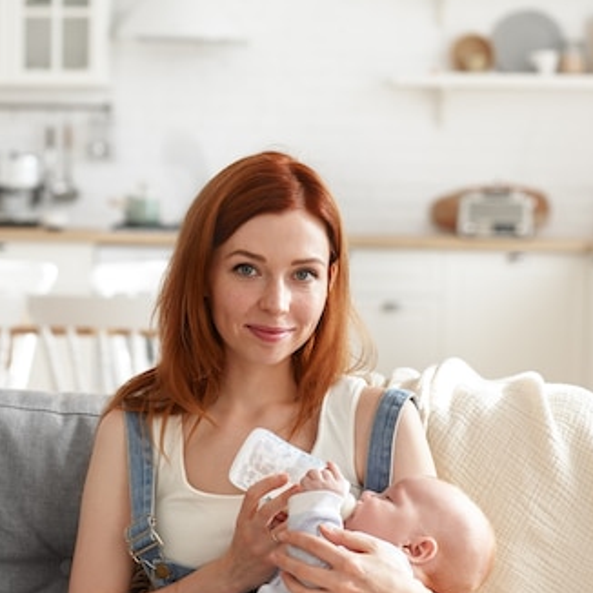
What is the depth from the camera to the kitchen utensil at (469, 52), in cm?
661.3
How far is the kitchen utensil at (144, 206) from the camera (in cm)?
649.6
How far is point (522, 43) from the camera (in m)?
6.648
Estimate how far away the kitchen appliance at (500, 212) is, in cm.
637.5
